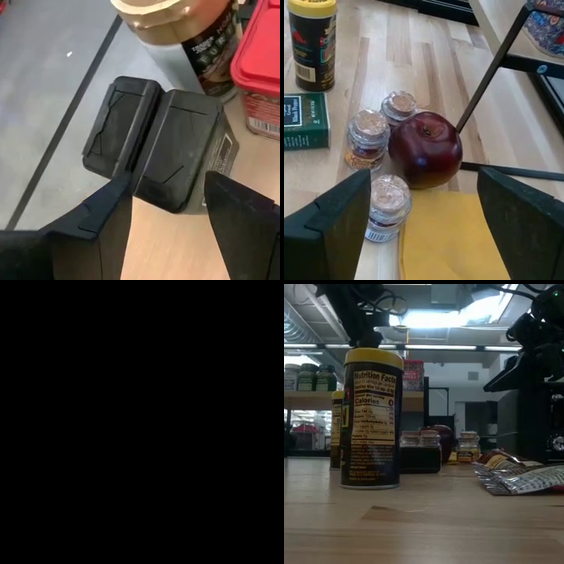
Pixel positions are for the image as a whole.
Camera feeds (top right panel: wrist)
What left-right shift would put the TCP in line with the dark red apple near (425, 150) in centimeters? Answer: Right: 1.0 centimetres.
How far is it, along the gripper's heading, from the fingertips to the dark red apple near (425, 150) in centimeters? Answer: 9.9 centimetres.
